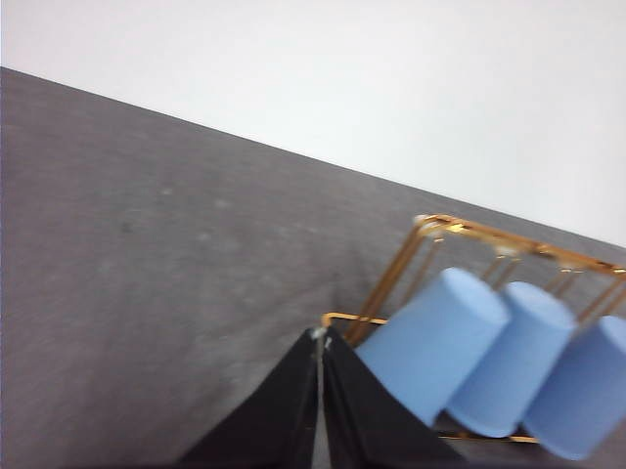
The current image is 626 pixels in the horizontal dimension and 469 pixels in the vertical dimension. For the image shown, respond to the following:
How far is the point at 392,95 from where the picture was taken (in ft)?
2.347

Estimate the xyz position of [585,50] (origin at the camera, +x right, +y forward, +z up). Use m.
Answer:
(0.426, 0.716, 0.298)

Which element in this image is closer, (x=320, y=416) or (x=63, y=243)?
(x=320, y=416)

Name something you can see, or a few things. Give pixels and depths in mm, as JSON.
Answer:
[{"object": "cupboard", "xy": [489, 237], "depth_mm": 341}]

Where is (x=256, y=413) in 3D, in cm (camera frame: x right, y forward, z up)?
(-1.1, 8.0, -3.2)

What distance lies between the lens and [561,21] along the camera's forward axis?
0.682 meters

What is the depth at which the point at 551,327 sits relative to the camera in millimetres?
335

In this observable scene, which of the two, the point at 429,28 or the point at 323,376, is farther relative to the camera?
the point at 429,28

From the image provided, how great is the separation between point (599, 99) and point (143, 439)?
85.3cm

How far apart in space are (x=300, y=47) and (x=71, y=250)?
16.72 inches

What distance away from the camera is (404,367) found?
1.085 feet

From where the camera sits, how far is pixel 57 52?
0.610 meters

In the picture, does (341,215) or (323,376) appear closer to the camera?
(323,376)

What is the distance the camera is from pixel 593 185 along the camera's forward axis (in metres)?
0.898

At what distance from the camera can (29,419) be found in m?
0.290

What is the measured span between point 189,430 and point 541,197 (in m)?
0.818

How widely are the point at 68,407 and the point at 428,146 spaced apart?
2.163 feet

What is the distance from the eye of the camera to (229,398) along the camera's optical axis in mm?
356
